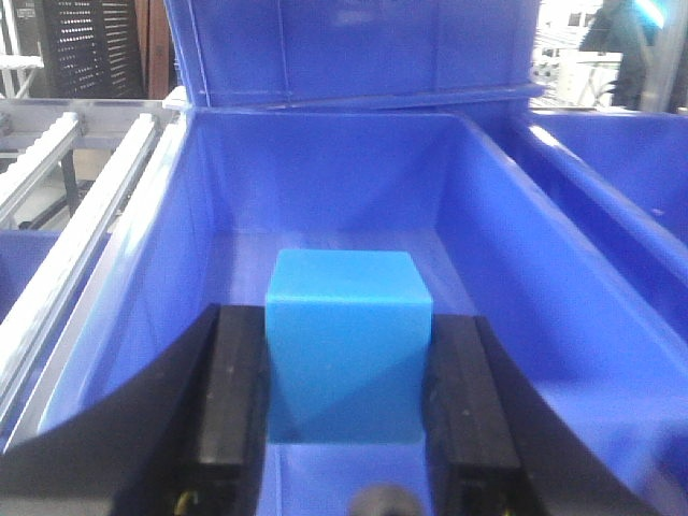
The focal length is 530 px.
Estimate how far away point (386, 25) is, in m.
0.632
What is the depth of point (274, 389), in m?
0.112
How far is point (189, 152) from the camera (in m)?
0.583
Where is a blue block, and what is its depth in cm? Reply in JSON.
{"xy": [349, 312], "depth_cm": 10.7}
